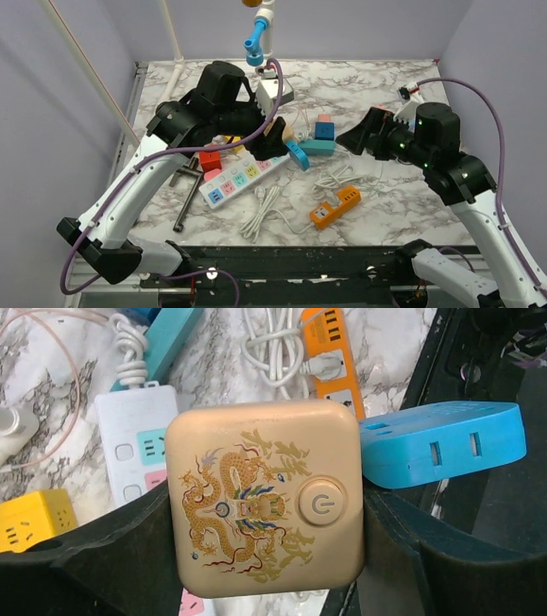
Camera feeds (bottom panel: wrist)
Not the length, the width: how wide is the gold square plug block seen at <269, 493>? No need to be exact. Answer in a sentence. I'd say 5 cm.
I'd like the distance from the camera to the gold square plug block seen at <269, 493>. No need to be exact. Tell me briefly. About 10 cm.
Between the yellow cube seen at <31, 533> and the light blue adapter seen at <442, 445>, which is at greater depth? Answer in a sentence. The more distant is the yellow cube.
